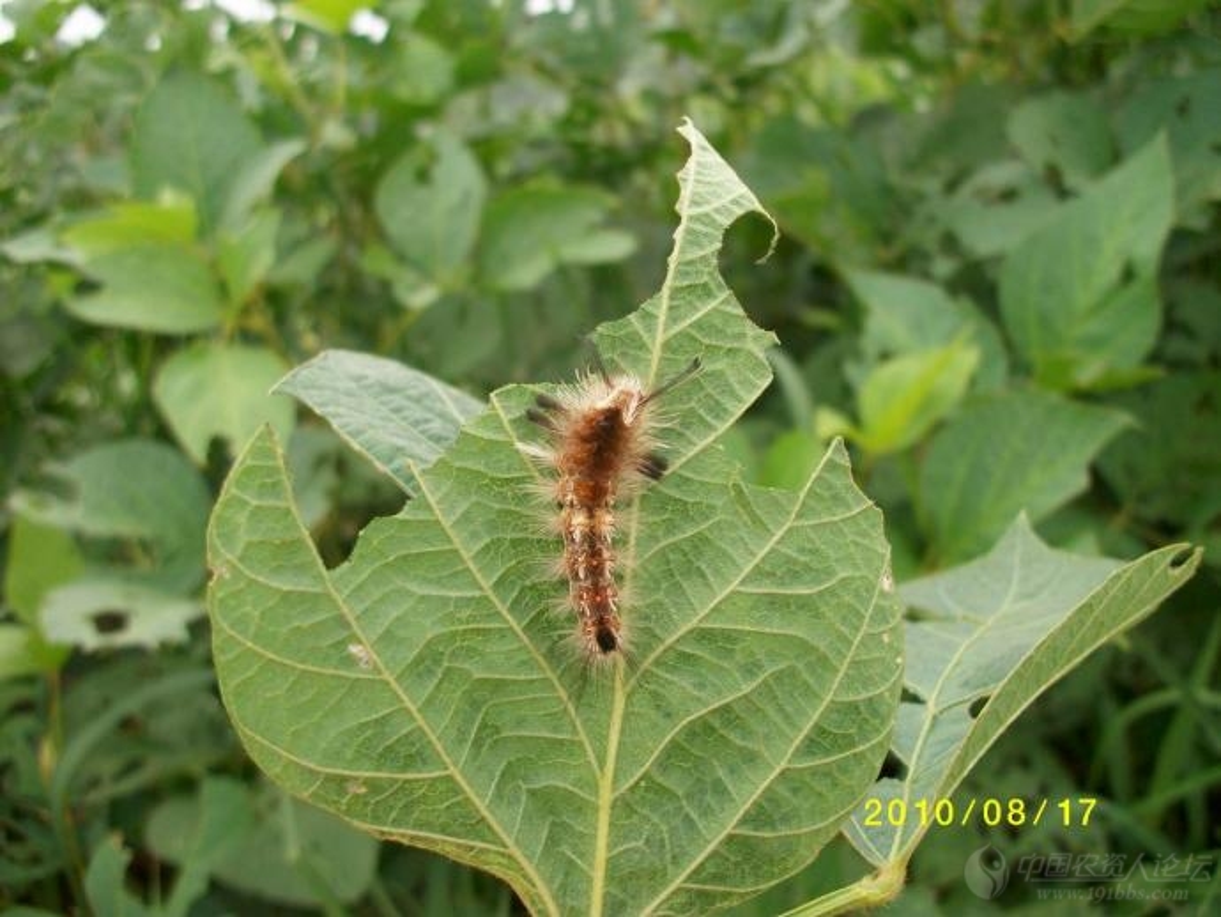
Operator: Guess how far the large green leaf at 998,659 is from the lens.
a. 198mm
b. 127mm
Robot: a.
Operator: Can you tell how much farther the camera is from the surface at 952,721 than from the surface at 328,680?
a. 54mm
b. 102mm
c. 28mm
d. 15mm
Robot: c.
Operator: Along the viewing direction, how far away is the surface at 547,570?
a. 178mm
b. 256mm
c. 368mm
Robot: a.
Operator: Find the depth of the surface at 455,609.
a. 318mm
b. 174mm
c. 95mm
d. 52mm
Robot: b.
